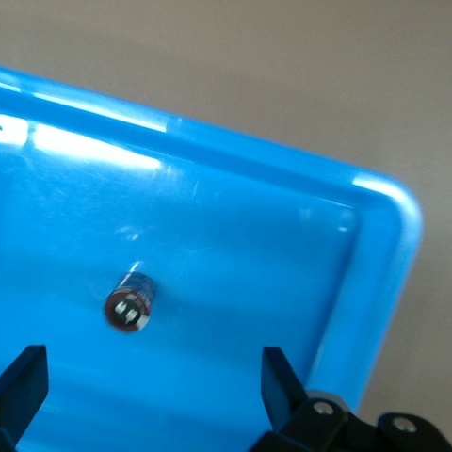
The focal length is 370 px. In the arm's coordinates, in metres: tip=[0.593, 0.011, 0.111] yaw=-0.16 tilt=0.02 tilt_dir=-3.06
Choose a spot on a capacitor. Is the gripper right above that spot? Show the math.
Capacitor: at (129, 300)
Where the gripper would land: (166, 298)
Gap right in the picture ≈ -0.021 m
Gap up in the picture ≈ 0.011 m
Picture right, in the arm's axes = (cos(yaw), sin(yaw)) = (cos(-0.16), sin(-0.16)) = (0.987, -0.159)
Picture up, in the arm's axes = (-sin(yaw), cos(yaw)) = (0.159, 0.987)
Move = gap right · picture right + gap up · picture up = -0.021 · (0.987, -0.159) + 0.011 · (0.159, 0.987) = (-0.019, 0.014) m
Target = tip + move = (0.593, 0.011) + (-0.019, 0.014) = (0.574, 0.025) m
Distance to move = √((-0.019)² + 0.014²) = 0.024 m
Lined up (within 0.02 m)? 0.024 ≥ 0.02, so no
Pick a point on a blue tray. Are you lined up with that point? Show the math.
Blue tray: at (52, 187)
Where the gripper would land: (166, 298)
Gap right in the picture ≈ -0.082 m
Gap up in the picture ≈ 0.085 m
Picture right, in the arm's axes = (cos(yaw), sin(yaw)) = (cos(-0.16), sin(-0.16)) = (0.987, -0.159)
Picture up, in the arm's axes = (-sin(yaw), cos(yaw)) = (0.159, 0.987)
Move = gap right · picture right + gap up · picture up = -0.082 · (0.987, -0.159) + 0.085 · (0.159, 0.987) = (-0.067, 0.097) m
Target = tip + move = (0.593, 0.011) + (-0.067, 0.097) = (0.526, 0.108) m
Distance to move = √((-0.067)² + 0.097²) = 0.118 m
Lined up (within 0.02 m)? 0.118 ≥ 0.02, so no
